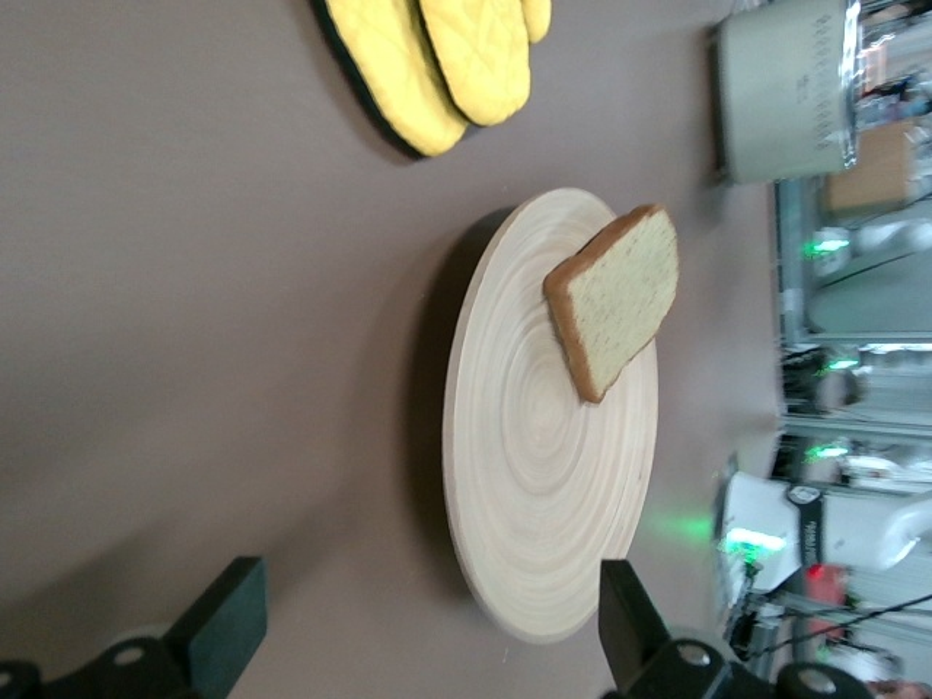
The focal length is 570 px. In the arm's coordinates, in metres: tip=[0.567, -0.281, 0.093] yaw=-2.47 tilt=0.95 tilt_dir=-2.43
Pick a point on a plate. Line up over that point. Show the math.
Plate: pixel (545, 466)
Going straight down, the gripper lands at: (240, 509)
Gap right in the picture ≈ 0.218 m
Gap up in the picture ≈ -0.029 m, ignoring height (the point only appears above the landing spot because of the viewpoint)
Picture right, in the arm's axes = (cos(yaw), sin(yaw)) = (cos(-2.47), sin(-2.47)) = (-0.783, -0.622)
Picture up, in the arm's axes = (-sin(yaw), cos(yaw)) = (0.622, -0.783)
Move = gap right · picture right + gap up · picture up = 0.218 · (-0.783, -0.622) + (-0.029) · (0.622, -0.783) = (-0.189, -0.113) m
New position = tip + move = (0.567, -0.281) + (-0.189, -0.113) = (0.378, -0.394) m
Length of the move = √((-0.189)² + (-0.113)²) = 0.220 m
Lined up before moving (within 0.02 m)? 0.220 ≥ 0.02, so no
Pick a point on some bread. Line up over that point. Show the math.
Bread: pixel (609, 294)
Going straight down, the gripper lands at: (240, 509)
Gap right in the picture ≈ 0.268 m
Gap up in the picture ≈ 0.090 m
Picture right, in the arm's axes = (cos(yaw), sin(yaw)) = (cos(-2.47), sin(-2.47)) = (-0.783, -0.622)
Picture up, in the arm's axes = (-sin(yaw), cos(yaw)) = (0.622, -0.783)
Move = gap right · picture right + gap up · picture up = 0.268 · (-0.783, -0.622) + 0.090 · (0.622, -0.783) = (-0.154, -0.237) m
New position = tip + move = (0.567, -0.281) + (-0.154, -0.237) = (0.413, -0.518) m
Length of the move = √((-0.154)² + (-0.237)²) = 0.283 m
Lined up before moving (within 0.02 m)? 0.283 ≥ 0.02, so no
